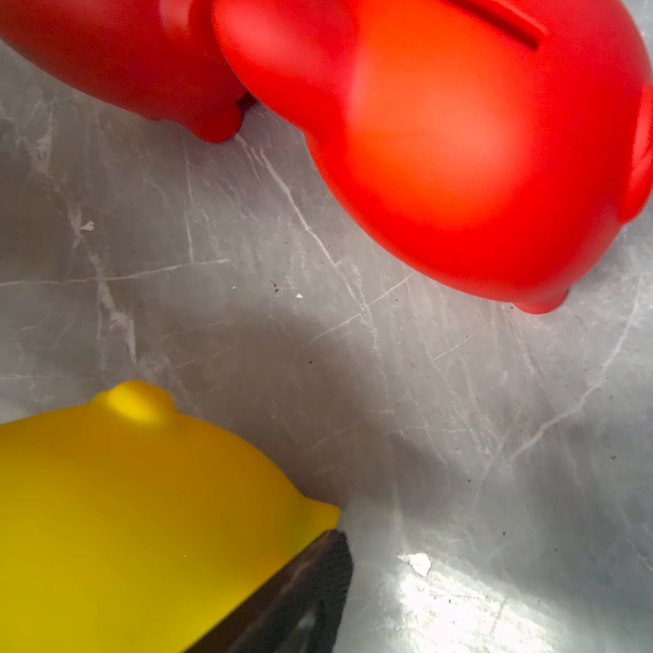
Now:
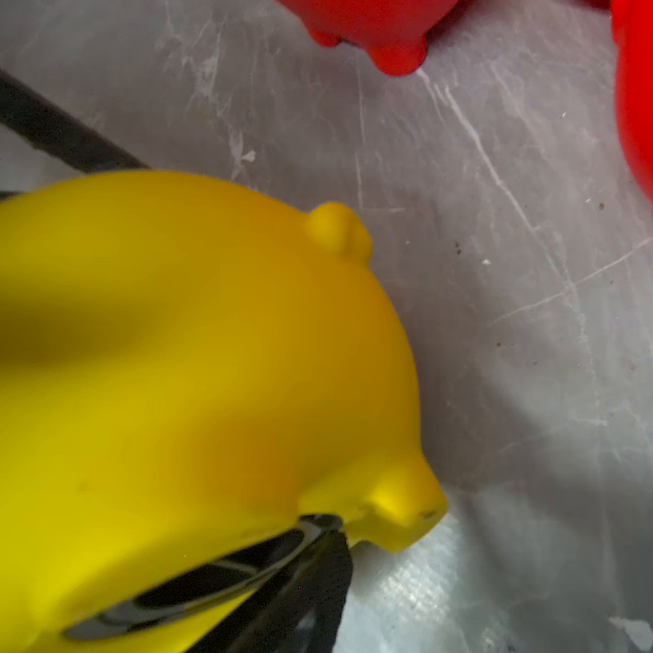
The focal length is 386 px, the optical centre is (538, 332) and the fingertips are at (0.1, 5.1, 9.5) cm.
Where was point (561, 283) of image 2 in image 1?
[358, 306]
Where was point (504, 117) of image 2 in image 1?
[309, 172]
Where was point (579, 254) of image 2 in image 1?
[372, 281]
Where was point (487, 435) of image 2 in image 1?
[304, 435]
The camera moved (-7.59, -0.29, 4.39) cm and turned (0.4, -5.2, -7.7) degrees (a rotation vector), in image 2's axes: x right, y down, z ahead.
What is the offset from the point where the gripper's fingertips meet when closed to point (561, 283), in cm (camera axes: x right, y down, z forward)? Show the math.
Same point in image 1: (358, 306)
Lens distortion: small
Without the rotation = (358, 306) rotated by (-0.4, 5.2, 7.7) degrees = (404, 289)
Shift in x = 404 - 561 = -157 px
Pixels from centre = 404 - 538 = -134 px
Depth = (focal length × move right - pixels from centre × move ahead) / shift = (386 × (-7.59) - (-134) × 4.39) / (-157) = (-2929.74 - (-588.26)) / (-157) = -2341.48 / (-157) = 14.9 cm
Right of the camera = (x - centre x) × depth / focal length = (561 - 538) × 14.9 / 386 = 0.9 cm
Down from the camera = (y - centre y) × depth / focal length = (283 - 332) × 14.9 / 386 = -1.9 cm
Offset = (right, down, depth) - fingertips = (0.9, -1.9, 14.9) - (0.1, 5.1, 9.5) = (0.8, -7.0, 5.4) cm
Between the fingers? no
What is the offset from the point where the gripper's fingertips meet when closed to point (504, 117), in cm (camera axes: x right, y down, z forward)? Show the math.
Same point in image 1: (309, 172)
Lens distortion: small
Without the rotation = (309, 172) rotated by (-0.4, 5.2, 7.7) degrees = (376, 157)
Shift in x = 376 - 504 = -128 px
Pixels from centre = 376 - 538 = -162 px
Depth = (focal length × move right - pixels from centre × move ahead) / shift = (386 × (-7.59) - (-162) × 4.39) / (-128) = (-2929.74 - (-711.18)) / (-128) = -2218.56 / (-128) = 17.3 cm
Right of the camera ≈ -1.5 cm
Down from the camera ≈ -9.0 cm
Offset = (right, down, depth) - fingertips = (-1.5, -9.0, 17.3) - (0.1, 5.1, 9.5) = (-1.6, -14.1, 7.8) cm
Between the fingers? no
